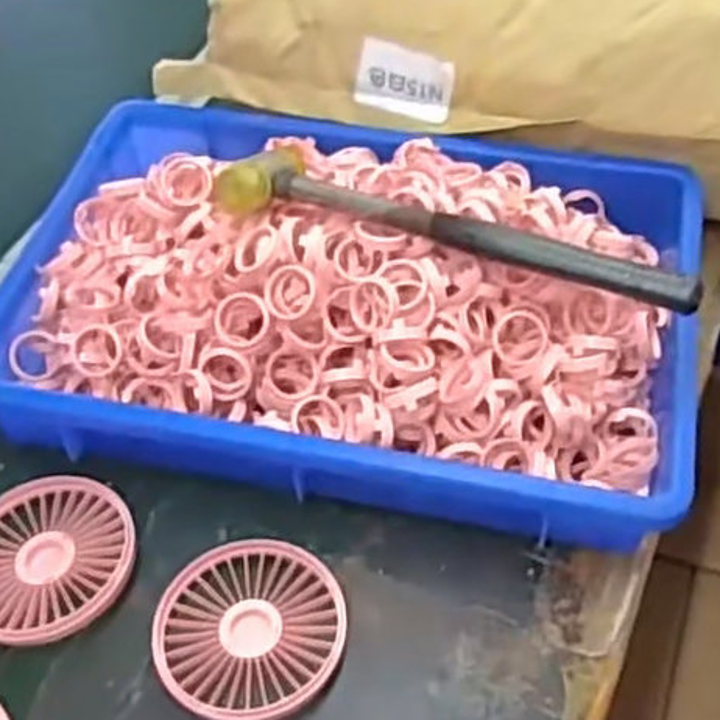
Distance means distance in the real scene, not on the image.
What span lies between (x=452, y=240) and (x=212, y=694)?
24.0 cm

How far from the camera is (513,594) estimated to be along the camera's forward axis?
1.532 ft

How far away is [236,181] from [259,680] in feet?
0.784

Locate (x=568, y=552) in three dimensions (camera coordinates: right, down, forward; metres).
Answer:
(0.104, 0.096, 0.478)

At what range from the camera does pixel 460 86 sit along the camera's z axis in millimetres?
580

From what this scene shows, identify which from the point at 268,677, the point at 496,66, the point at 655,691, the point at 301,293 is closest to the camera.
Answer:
the point at 268,677

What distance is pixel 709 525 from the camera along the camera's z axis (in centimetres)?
88.1

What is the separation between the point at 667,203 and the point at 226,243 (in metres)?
0.259

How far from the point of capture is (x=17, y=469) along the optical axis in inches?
20.60

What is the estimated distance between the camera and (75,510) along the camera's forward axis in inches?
19.30

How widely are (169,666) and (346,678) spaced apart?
81mm

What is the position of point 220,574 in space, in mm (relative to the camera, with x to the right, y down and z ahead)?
(-68, 105, 472)

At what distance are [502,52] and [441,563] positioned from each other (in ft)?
0.972

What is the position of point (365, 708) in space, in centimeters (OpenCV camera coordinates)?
(0.2, 15.9, 43.7)

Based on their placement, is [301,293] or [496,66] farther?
[496,66]

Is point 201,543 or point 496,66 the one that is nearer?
point 201,543

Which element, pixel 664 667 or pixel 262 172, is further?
pixel 664 667

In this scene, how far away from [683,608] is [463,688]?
0.474 m

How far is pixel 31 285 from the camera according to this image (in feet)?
1.746

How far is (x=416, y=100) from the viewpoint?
1.941 feet

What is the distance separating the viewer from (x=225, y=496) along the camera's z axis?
0.504 meters

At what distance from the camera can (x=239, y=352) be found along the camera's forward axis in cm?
48.2

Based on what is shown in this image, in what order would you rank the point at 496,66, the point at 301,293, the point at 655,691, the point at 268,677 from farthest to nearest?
the point at 655,691 → the point at 496,66 → the point at 301,293 → the point at 268,677
